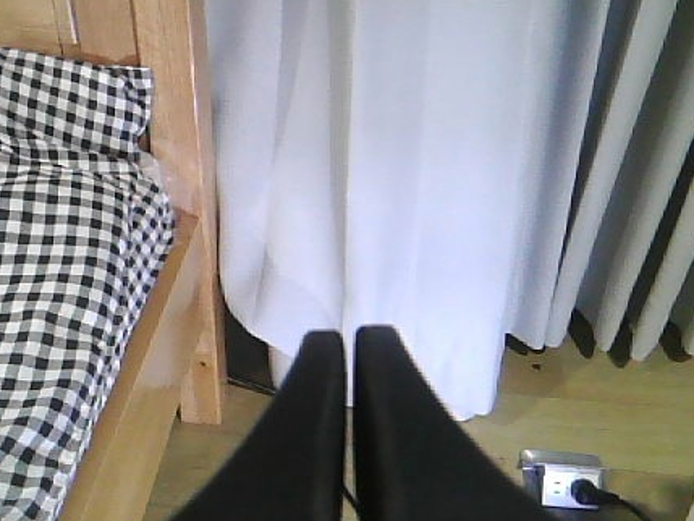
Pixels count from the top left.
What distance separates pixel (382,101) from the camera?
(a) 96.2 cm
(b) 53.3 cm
(a)
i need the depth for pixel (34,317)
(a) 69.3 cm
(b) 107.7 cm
(a)
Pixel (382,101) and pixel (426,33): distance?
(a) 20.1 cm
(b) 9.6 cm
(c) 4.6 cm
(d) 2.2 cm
(b)
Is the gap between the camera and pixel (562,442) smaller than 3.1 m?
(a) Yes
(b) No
(a)
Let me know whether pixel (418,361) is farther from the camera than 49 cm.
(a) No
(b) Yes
(b)
